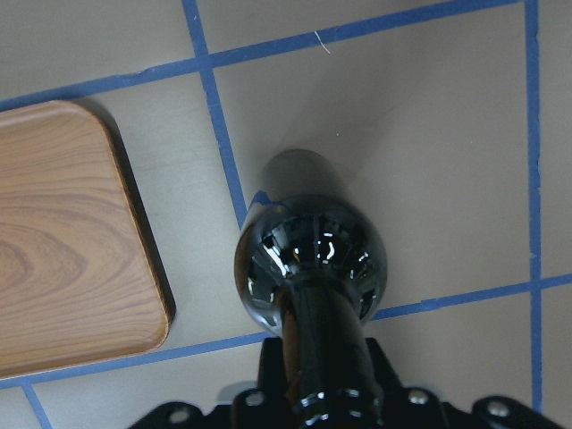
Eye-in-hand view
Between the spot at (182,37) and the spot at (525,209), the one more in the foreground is the spot at (182,37).
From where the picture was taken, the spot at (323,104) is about 0.313 metres away.
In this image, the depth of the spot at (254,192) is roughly 0.333 metres.
